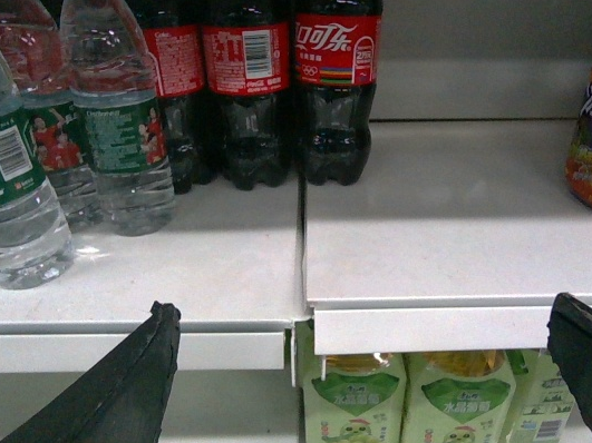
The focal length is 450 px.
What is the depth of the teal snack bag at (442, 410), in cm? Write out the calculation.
Physical size ≈ 9.1 cm
Edges: (405, 410), (506, 410)
Size in the image = 506 - 405 = 101 px
Depth = focal length * physical size / size in the image = 450 * 9.1 / 101 = 40.5 cm
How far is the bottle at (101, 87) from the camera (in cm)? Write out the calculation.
Physical size ≈ 5.9 cm
Edges: (72, 92), (155, 78)
Size in the image = sqrt((155 - 72)^2 + (92 - 78)^2) = 84 px
Depth = focal length * physical size / size in the image = 450 * 5.9 / 84 = 31.6 cm
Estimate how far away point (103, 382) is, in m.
0.074
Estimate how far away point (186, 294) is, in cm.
32.5
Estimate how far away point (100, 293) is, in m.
0.324
